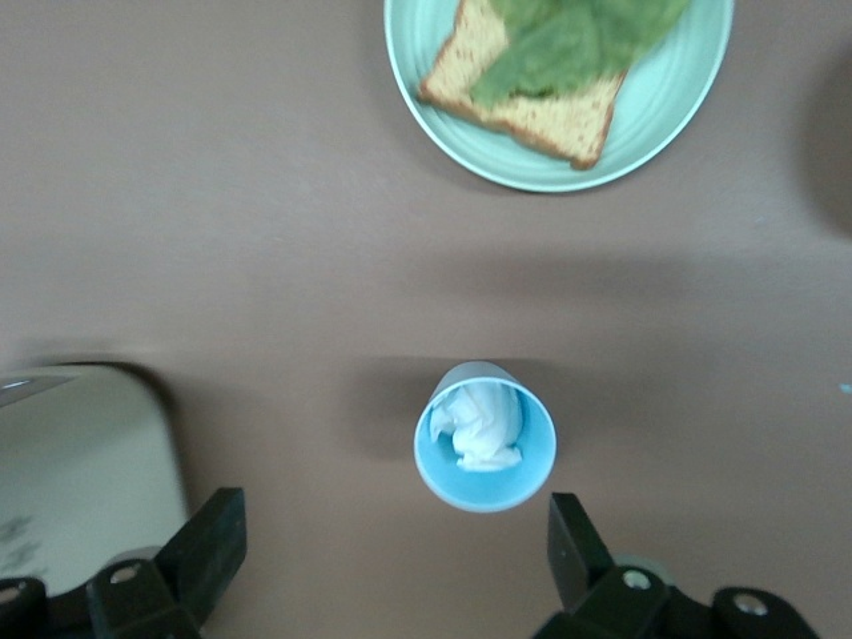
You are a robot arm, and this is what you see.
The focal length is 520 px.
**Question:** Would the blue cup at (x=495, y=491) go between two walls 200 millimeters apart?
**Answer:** Yes.

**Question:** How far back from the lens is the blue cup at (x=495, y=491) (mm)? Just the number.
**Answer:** 302

